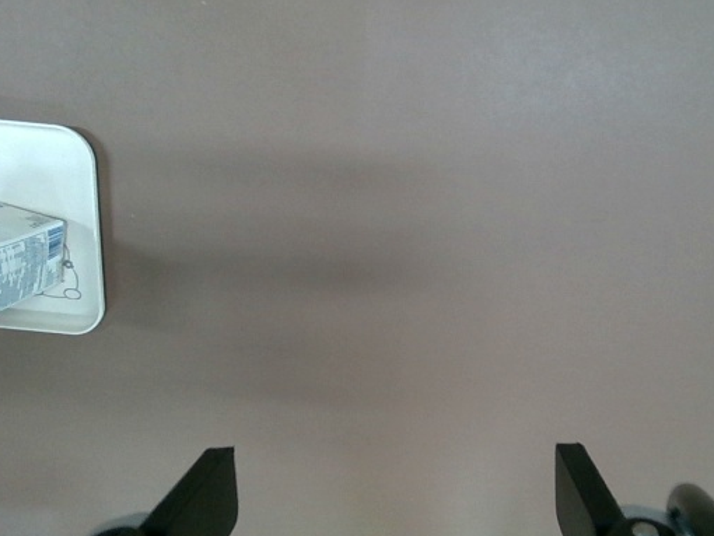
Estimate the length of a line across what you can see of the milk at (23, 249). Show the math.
Actual size ≈ 9.3 cm
Opposite edges: (23, 209), (23, 301)
Apparent size = 301 - 209 = 92 px
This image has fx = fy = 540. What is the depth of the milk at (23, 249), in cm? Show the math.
Distance from the camera = focal length × actual size / apparent size = 540 × 9.3 / 92 = 54.6 cm
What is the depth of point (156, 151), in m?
0.53
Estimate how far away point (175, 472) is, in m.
0.63
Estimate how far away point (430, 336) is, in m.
0.57
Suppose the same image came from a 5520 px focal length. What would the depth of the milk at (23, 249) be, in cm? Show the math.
Distance from the camera = focal length × actual size / apparent size = 5520 × 9.3 / 92 = 558.0 cm
